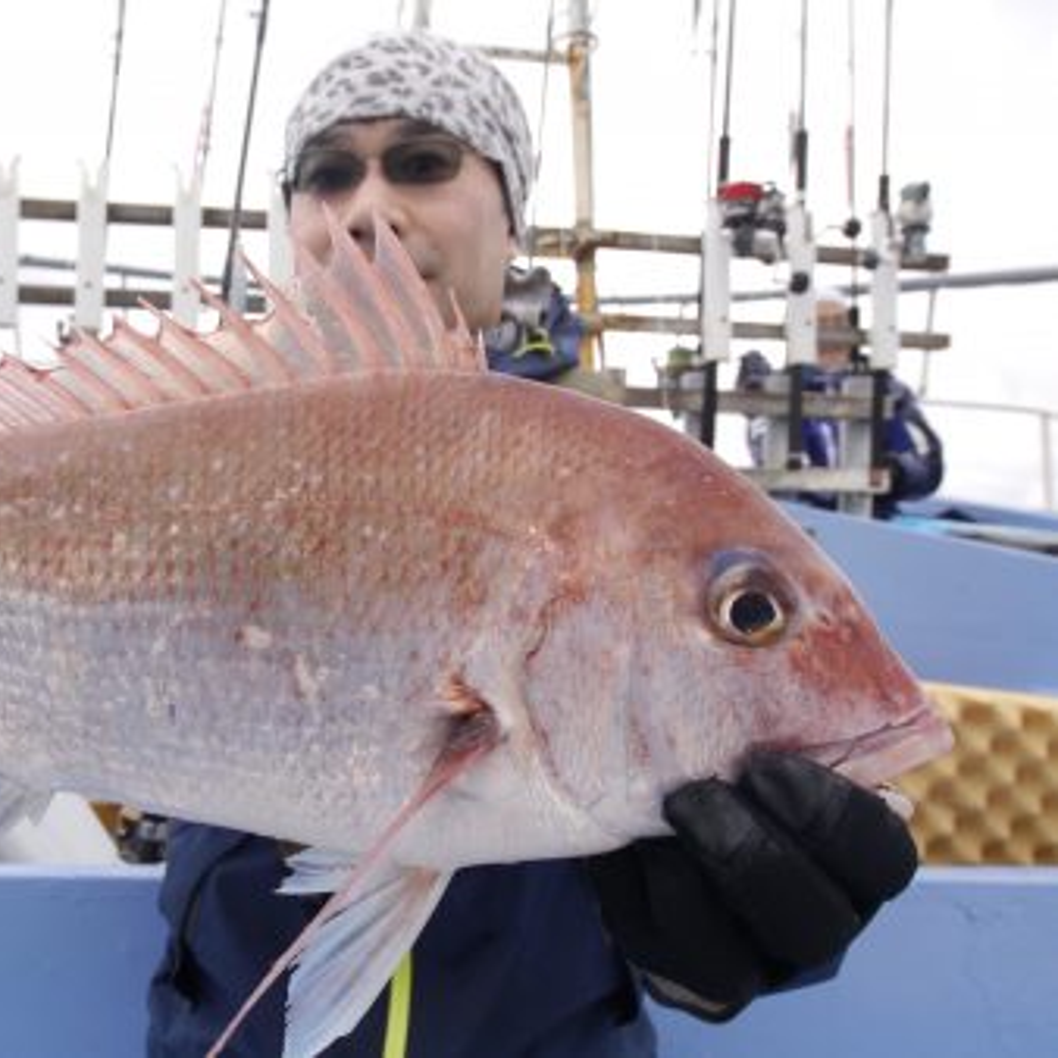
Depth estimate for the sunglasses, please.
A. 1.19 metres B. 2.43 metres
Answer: A
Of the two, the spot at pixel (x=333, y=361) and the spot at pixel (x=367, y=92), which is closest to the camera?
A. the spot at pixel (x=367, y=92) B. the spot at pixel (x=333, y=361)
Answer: B
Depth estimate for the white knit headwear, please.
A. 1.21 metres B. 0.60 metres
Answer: A
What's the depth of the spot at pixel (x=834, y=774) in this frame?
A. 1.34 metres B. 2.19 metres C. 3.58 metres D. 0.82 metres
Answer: D
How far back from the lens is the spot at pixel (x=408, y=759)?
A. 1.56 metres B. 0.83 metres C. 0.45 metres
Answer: B
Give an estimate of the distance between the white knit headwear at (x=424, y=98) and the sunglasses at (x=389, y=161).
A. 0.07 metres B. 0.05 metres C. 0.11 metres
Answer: B
